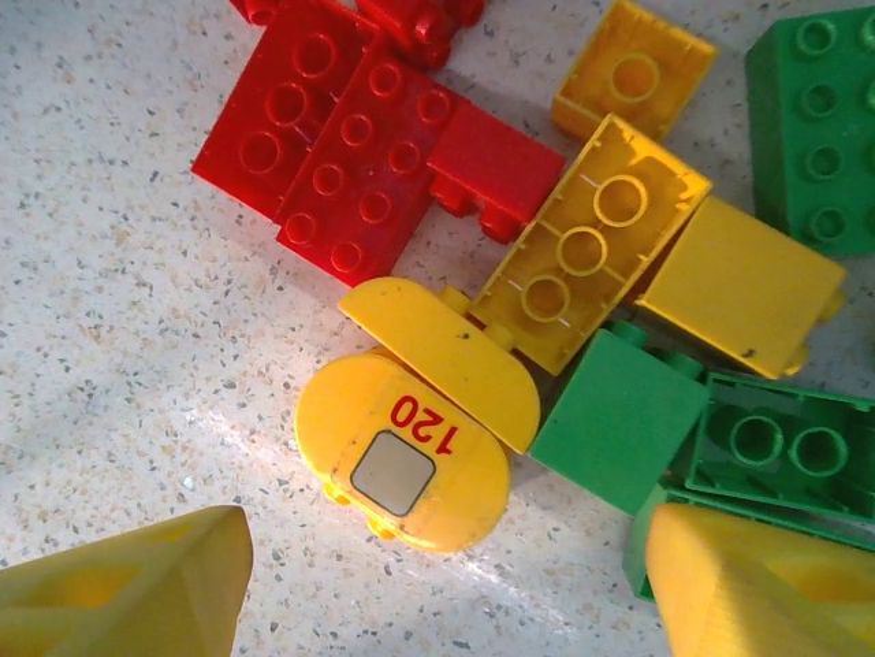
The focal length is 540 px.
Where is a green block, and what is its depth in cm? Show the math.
Position in the image: (626, 407)
Edges: (580, 484), (657, 355)
Size in pixels = √((657 - 580)² + (484 - 355)²) = 150 px
True size ≈ 3.8 cm
Depth = focal length × true size / size in pixels = 540 × 3.8 / 150 = 13.7 cm
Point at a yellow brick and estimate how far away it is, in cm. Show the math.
Position in the image: (643, 67)
Edges: (582, 52), (679, 112)
Size in pixels = √((679 - 582)² + (112 - 52)²) = 114 px
True size ≈ 3.1 cm
Depth = focal length × true size / size in pixels = 540 × 3.1 / 114 = 14.7 cm
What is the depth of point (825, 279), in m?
0.129
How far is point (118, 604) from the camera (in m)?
0.060
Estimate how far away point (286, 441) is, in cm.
18.1
